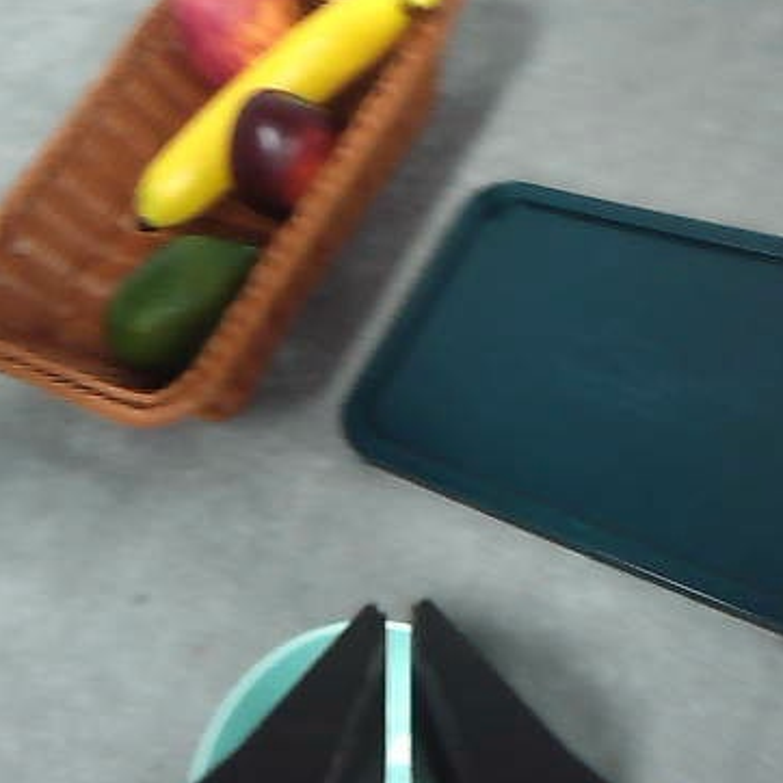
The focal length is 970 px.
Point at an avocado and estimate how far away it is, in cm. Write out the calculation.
Pixel: (176, 301)
Endpoints: (124, 369), (213, 239)
Size in pixels = √((213 − 124)² + (369 − 239)²) = 158 px
Real size ≈ 7.7 cm
Distance = focal length × real size ÷ size in pixels = 970 × 7.7 ÷ 158 = 47.3 cm
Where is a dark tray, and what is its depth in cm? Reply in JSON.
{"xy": [723, 412], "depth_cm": 40.1}
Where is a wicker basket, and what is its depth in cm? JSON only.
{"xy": [52, 254], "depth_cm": 54.3}
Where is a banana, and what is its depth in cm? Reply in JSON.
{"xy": [273, 76], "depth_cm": 50.3}
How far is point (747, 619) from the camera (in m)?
0.362
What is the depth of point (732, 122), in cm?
47.3
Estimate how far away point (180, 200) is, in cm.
51.4
